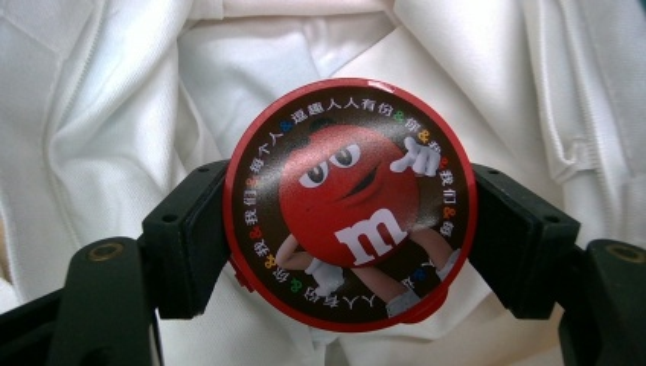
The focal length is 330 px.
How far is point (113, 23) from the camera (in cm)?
13.4
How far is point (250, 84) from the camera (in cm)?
18.4
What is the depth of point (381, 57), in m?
0.188
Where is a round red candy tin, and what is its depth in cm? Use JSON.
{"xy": [351, 183], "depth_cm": 7.4}
